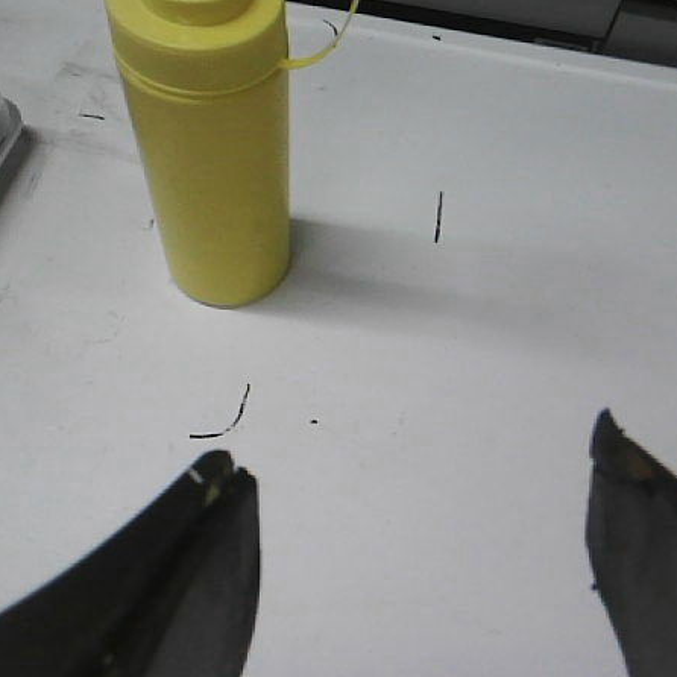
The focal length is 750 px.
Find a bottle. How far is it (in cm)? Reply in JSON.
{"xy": [198, 23], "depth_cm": 24.8}
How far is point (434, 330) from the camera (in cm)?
39.2
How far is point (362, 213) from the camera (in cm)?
42.8
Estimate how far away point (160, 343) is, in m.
0.366
